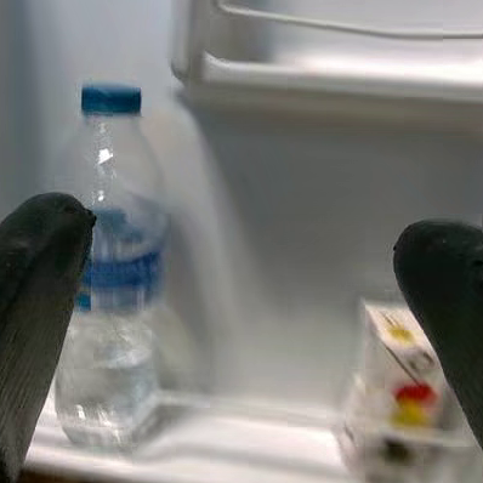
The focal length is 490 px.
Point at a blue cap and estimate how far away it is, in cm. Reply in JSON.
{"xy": [101, 97], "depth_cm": 26.3}
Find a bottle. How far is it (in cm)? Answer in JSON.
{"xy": [106, 370], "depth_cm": 29.3}
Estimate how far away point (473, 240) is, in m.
0.084
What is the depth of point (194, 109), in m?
0.281
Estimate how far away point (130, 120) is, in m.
0.276
